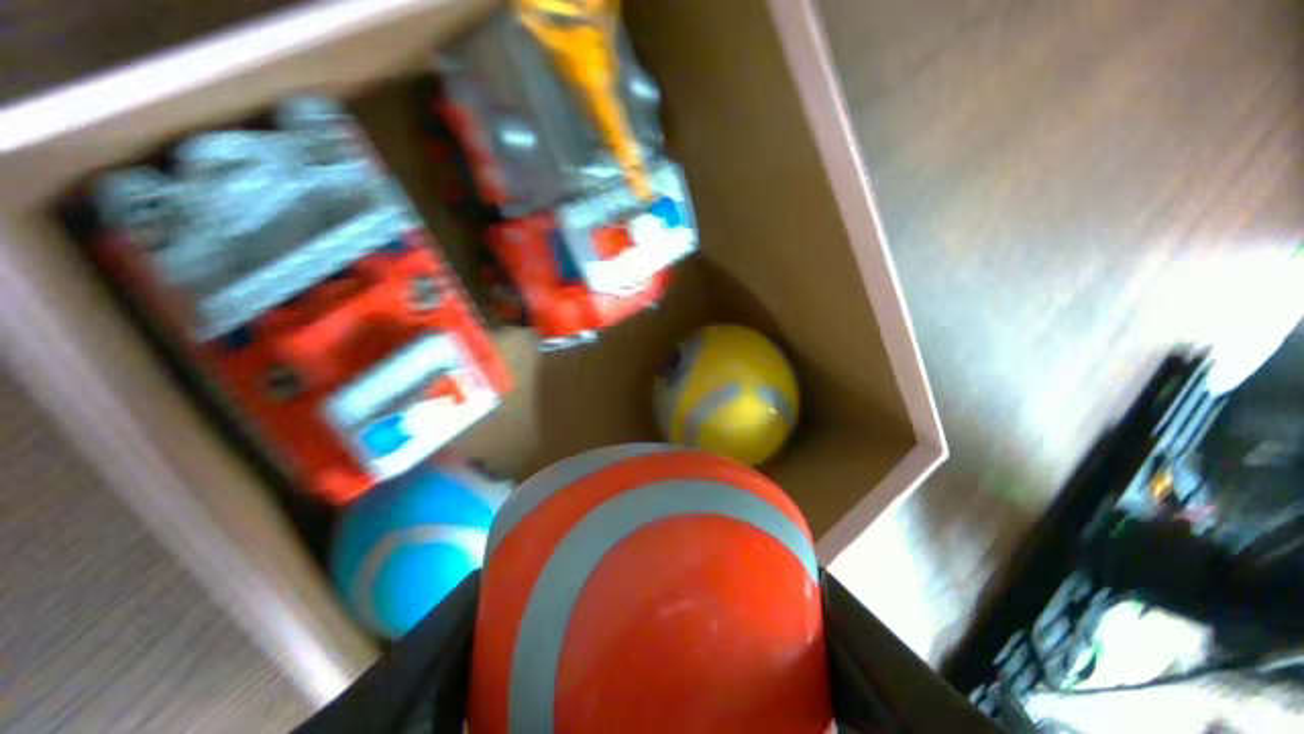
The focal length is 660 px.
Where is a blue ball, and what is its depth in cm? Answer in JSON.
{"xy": [404, 567], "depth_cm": 18.0}
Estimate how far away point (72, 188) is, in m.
0.136
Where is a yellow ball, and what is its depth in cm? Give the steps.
Pixel: (726, 392)
Opposite edges: (664, 371), (799, 411)
Size in the image = sqrt((799 - 664)^2 + (411 - 371)^2) = 141 px
Actual size ≈ 5.2 cm
Distance = focal length * actual size / size in the image = 660 * 5.2 / 141 = 24.3 cm
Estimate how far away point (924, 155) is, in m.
0.358
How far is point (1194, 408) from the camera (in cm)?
53.8
